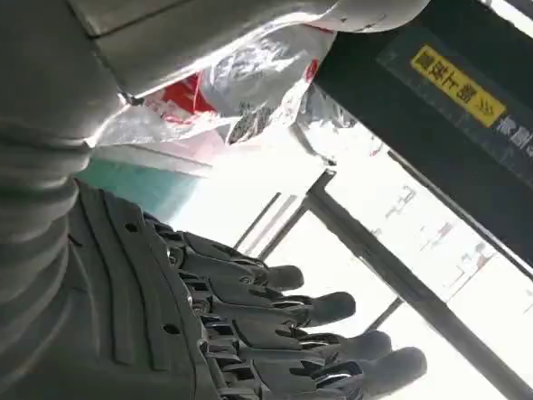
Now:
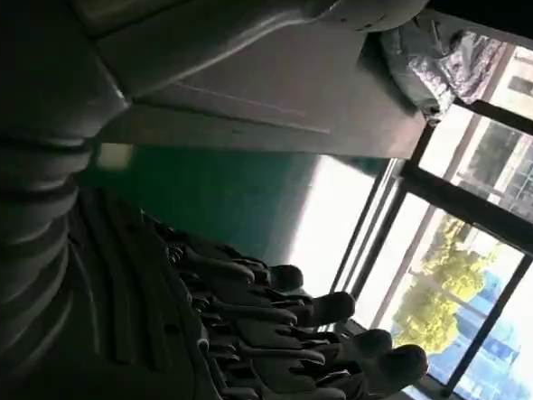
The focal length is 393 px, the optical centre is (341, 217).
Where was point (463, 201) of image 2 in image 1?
[356, 234]
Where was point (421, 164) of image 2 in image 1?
[327, 188]
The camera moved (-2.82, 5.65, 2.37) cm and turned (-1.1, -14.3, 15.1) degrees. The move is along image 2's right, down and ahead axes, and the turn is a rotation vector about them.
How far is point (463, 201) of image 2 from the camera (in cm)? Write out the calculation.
Same point in image 1: (356, 234)
Lens distortion: small
Corrected for the turn = (356, 234) rotated by (1.1, 14.3, -15.1) degrees = (459, 209)
Disparity in y = 209 - 201 = 8 px, too small to triangulate
Depth ≈ 297.1 cm
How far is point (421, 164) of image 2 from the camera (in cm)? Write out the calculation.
Same point in image 1: (327, 188)
Lens distortion: small
Corrected for the turn = (327, 188) rotated by (1.1, 14.3, -15.1) degrees = (417, 171)
Disparity in y = 171 - 164 = 7 px, too small to triangulate
Depth ≈ 314.8 cm
